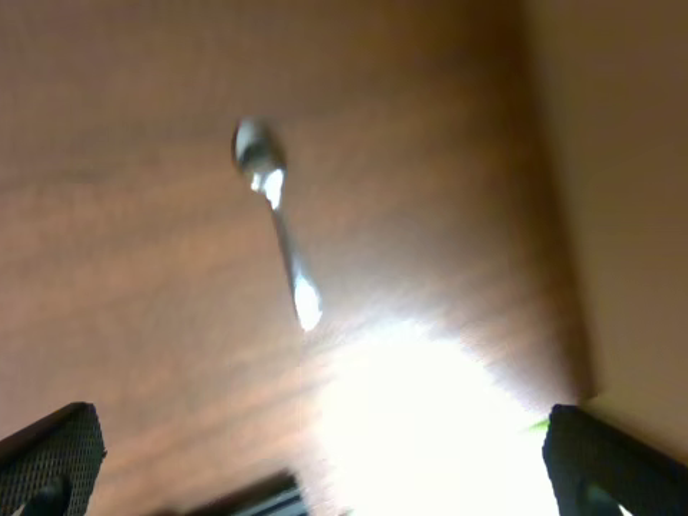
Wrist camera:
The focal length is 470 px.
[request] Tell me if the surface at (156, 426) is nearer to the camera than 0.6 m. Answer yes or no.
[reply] yes
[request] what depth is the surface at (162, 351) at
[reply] 0.401 m
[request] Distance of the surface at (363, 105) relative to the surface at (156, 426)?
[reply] 0.344 m
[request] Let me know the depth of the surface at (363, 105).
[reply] 0.425 m
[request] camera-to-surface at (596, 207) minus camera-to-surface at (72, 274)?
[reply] 0.098 m
